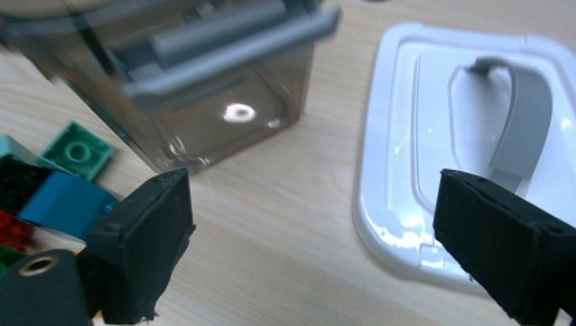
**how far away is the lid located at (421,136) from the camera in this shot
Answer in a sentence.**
Along the camera's viewing axis, the lid located at (421,136) is 8 inches out.

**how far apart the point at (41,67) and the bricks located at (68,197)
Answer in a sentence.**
The distance of the point at (41,67) from the bricks located at (68,197) is about 4 inches.

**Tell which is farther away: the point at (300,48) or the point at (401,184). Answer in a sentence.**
As for the point at (300,48) and the point at (401,184), the farther away is the point at (401,184).

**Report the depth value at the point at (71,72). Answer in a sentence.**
From where the picture was taken, the point at (71,72) is about 4 inches away.

